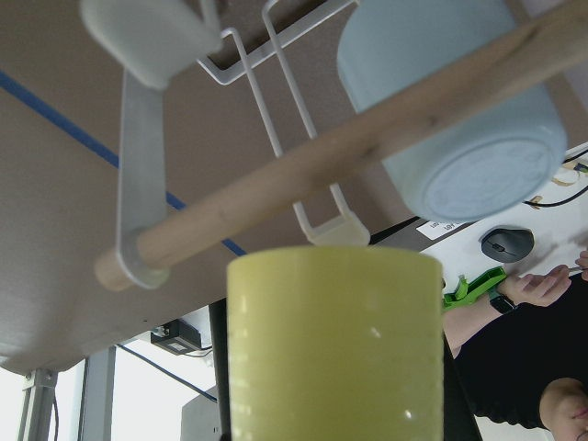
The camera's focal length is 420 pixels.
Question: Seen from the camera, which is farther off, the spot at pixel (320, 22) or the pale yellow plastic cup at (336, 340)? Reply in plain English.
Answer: Comparing the spot at pixel (320, 22) with the pale yellow plastic cup at (336, 340), the object at greater depth is the spot at pixel (320, 22).

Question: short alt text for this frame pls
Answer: Cups by a wooden rod, person at desk behind

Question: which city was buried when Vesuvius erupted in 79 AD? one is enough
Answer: Pompeii was buried by the eruption of Vesuvius in 79 AD.

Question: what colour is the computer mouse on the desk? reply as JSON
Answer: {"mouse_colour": "black"}

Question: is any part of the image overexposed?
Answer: Yes, the bright area at the bottom left is blown out to white.

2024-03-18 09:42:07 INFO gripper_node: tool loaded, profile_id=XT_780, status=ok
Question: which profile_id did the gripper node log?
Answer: The logged profile_id is XT_780.

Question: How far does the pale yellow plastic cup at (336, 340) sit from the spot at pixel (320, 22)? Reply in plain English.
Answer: The vector from the spot at pixel (320, 22) to the pale yellow plastic cup at (336, 340) has a length of 21.3 centimetres.

